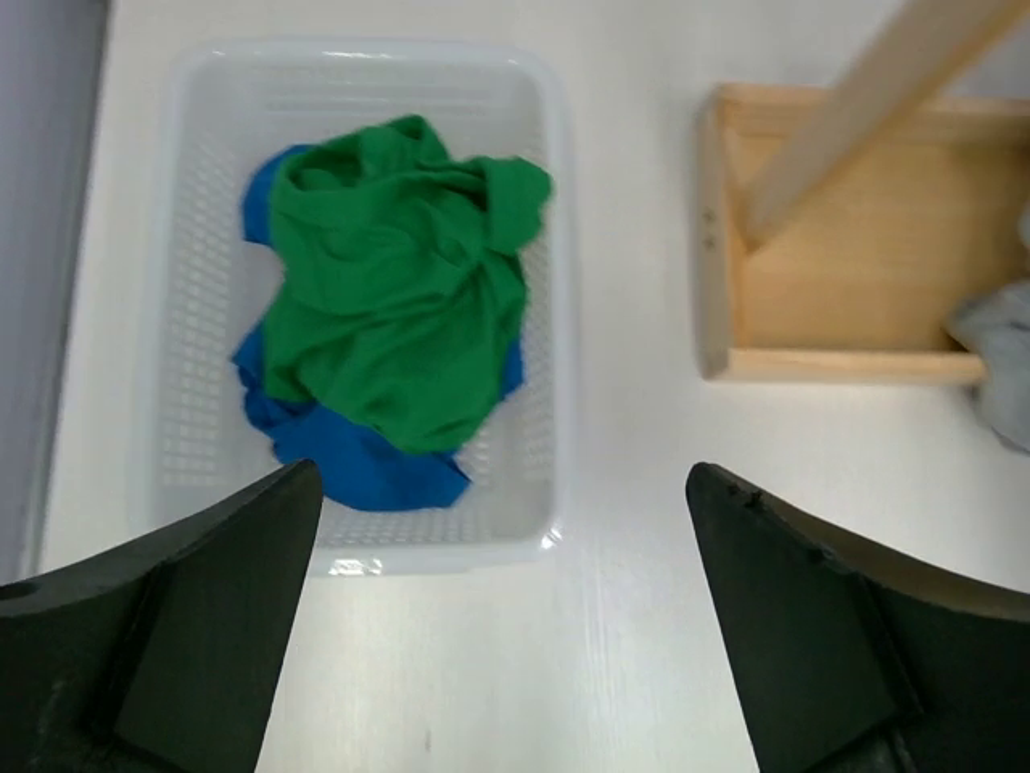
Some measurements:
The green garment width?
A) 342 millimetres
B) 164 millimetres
B
